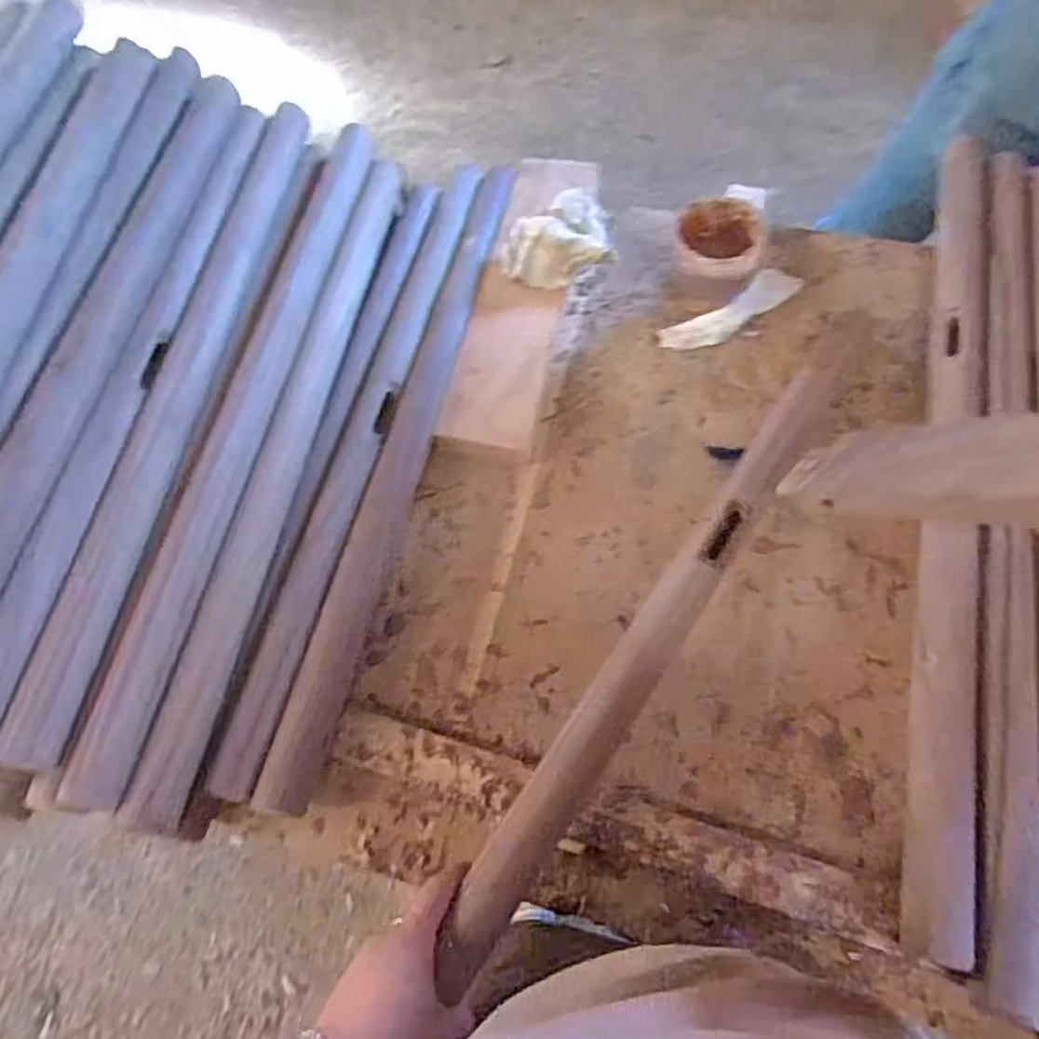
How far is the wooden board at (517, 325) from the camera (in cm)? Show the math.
Endpoints: (570, 159), (482, 449)
Actual size ≈ 31.0 cm
Size in the image = √((570 - 482)² + (449 - 159)²) = 303 px
Focal length ≈ 680 px
Depth = focal length · actual size / size in the image = 680 · 31.0 / 303 = 69.6 cm
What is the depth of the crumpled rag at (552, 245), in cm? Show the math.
Endpoints: (504, 276), (605, 213)
Actual size ≈ 12.3 cm
Size in the image = √((605 - 504)² + (276 - 213)²) = 119 px
Depth = focal length · actual size / size in the image = 680 · 12.3 / 119 = 70.3 cm
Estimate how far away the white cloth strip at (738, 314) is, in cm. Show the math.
Endpoints: (670, 350), (792, 276)
Actual size ≈ 14.6 cm
Size in the image = √((792 - 670)² + (350 - 276)²) = 143 px
Depth = focal length · actual size / size in the image = 680 · 14.6 / 143 = 69.4 cm
